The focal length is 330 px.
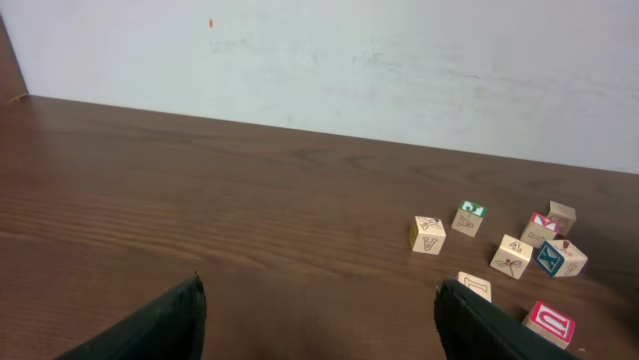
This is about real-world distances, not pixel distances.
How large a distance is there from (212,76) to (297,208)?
0.321 m

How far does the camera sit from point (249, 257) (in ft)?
1.070

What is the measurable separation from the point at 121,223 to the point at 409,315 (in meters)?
0.308

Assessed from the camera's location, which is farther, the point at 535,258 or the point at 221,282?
the point at 535,258

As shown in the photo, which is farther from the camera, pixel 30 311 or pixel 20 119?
pixel 20 119

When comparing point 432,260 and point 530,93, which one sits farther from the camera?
point 530,93

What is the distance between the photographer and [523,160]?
62.0 centimetres

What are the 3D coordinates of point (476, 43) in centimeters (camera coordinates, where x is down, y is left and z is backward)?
(-22.4, -25.4, -52.7)

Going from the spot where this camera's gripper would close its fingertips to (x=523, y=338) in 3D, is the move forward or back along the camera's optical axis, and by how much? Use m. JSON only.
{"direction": "back", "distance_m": 0.035}

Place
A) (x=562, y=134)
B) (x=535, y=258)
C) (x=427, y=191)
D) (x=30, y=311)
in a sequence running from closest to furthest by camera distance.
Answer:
(x=30, y=311)
(x=535, y=258)
(x=427, y=191)
(x=562, y=134)

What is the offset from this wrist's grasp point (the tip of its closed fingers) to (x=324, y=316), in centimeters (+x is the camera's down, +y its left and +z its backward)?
(8.3, -0.4, -18.4)

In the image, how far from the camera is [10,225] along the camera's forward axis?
32.5 centimetres

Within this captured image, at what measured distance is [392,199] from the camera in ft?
1.471

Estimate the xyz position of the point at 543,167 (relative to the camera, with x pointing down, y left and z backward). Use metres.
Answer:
(-0.025, -0.417, -0.604)

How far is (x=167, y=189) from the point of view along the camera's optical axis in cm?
40.7

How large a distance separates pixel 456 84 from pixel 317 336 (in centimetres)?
48.1

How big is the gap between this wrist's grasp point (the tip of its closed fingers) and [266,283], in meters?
0.221

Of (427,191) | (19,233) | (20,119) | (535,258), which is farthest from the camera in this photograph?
(20,119)

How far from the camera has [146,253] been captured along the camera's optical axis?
314 mm

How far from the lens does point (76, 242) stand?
316 mm

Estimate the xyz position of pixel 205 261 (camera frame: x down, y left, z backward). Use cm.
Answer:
(7.9, 11.3, -31.6)

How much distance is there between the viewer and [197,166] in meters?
0.462

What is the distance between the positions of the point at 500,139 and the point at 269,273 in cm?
51.5

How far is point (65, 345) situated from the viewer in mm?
232

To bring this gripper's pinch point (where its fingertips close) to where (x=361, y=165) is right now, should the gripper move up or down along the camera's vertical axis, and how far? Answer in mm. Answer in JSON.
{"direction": "up", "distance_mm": 58}

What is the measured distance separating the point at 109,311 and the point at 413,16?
547mm

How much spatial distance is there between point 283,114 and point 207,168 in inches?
7.85
